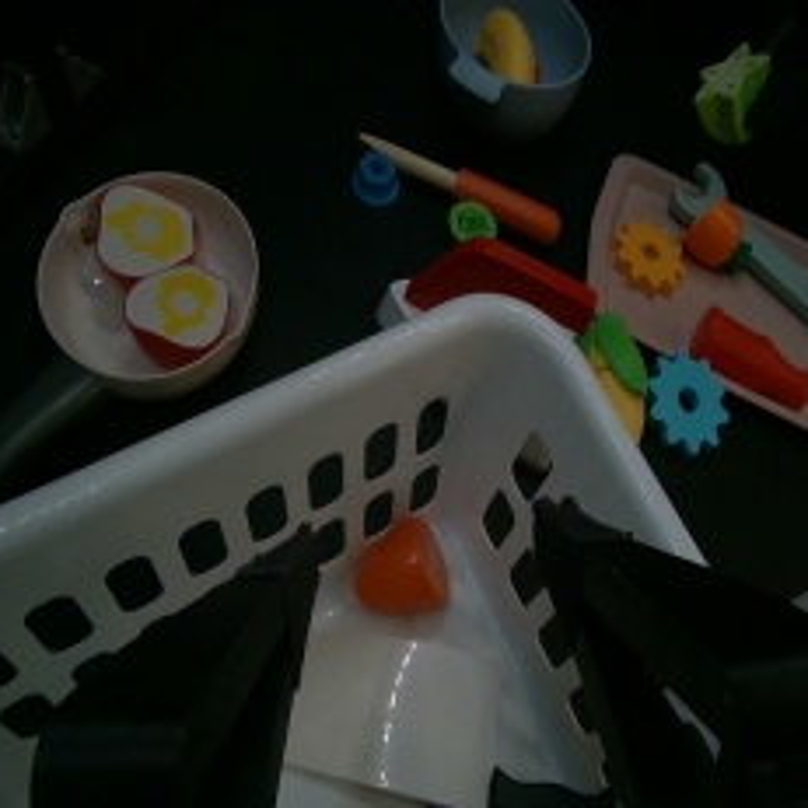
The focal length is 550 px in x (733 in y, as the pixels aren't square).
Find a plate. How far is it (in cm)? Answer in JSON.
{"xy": [85, 313], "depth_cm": 30.8}
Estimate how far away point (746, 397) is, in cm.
36.1
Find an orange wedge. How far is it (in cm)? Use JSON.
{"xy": [400, 568], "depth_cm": 26.3}
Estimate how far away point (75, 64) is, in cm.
34.5
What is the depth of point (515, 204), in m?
0.385
